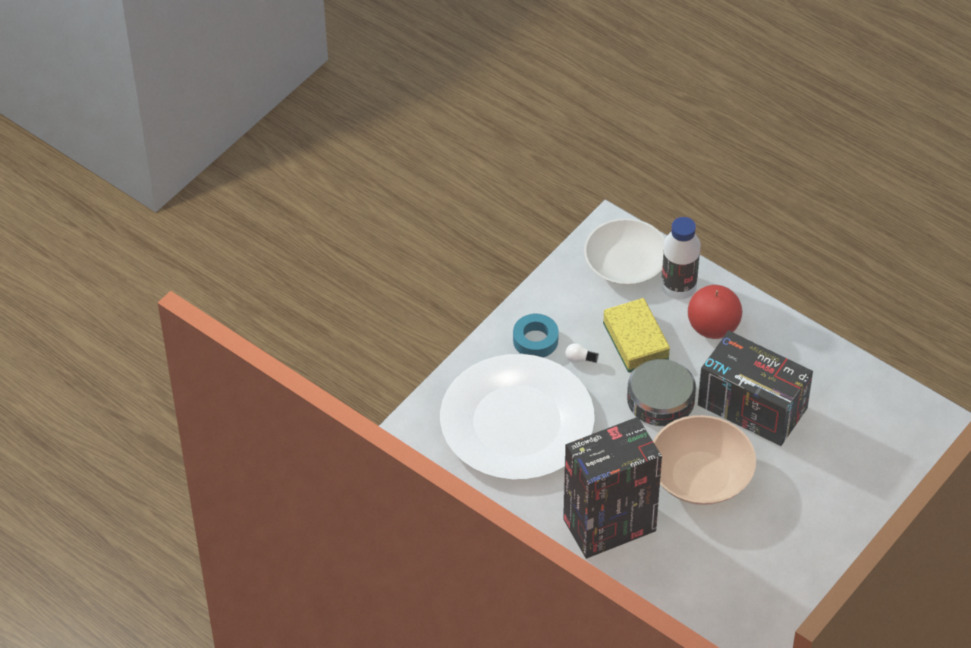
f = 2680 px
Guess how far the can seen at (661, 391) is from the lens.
Approximately 3.32 m
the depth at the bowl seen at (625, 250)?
Approximately 3.50 m
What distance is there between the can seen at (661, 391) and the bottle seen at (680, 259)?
Approximately 0.18 m
